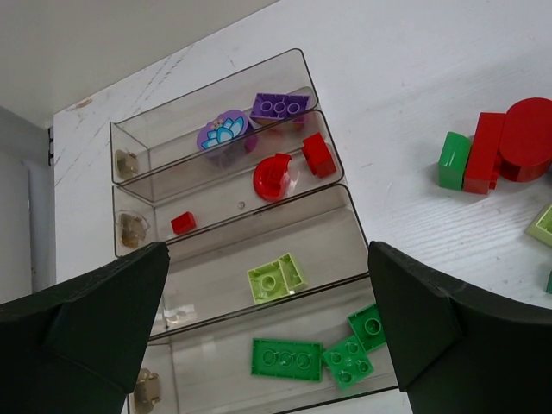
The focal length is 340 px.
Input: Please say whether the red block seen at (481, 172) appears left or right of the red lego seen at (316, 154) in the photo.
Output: Right.
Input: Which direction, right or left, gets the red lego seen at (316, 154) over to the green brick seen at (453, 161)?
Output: Right.
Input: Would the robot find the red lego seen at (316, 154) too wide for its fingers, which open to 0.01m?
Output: Yes.
